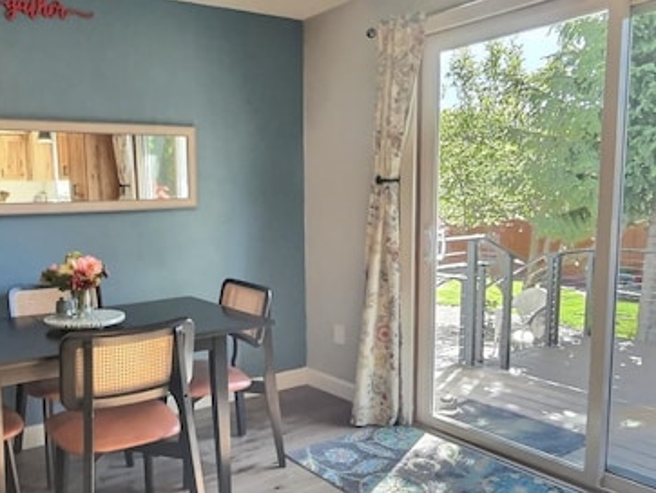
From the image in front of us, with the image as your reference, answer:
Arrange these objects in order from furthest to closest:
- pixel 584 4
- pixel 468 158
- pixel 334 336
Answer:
pixel 334 336 → pixel 468 158 → pixel 584 4

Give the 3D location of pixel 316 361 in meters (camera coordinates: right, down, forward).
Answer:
(-0.09, 0.79, 4.12)

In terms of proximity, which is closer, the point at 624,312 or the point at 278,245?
the point at 624,312

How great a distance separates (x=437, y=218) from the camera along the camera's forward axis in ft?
11.0

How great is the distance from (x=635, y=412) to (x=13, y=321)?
8.96 feet

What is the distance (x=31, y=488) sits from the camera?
8.40 ft

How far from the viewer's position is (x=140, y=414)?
7.32ft

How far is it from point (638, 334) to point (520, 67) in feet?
4.30

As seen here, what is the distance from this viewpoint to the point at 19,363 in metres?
1.91

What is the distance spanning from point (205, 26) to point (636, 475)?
3133 mm

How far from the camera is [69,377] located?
1.87 m

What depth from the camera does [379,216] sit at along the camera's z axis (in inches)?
134

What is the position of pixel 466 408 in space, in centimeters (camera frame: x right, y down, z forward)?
(75, 91, 348)

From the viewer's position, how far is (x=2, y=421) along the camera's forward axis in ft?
6.63

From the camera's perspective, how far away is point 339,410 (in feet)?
12.1

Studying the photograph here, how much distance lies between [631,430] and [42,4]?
11.1ft

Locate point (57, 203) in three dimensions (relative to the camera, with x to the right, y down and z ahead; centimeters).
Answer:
(-142, -22, 299)

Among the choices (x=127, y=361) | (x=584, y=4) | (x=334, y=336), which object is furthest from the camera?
(x=334, y=336)

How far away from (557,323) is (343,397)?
140 cm

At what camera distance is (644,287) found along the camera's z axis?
268 centimetres

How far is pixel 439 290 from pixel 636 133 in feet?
3.93

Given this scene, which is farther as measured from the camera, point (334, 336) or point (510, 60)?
point (334, 336)

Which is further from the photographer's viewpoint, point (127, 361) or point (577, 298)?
point (577, 298)
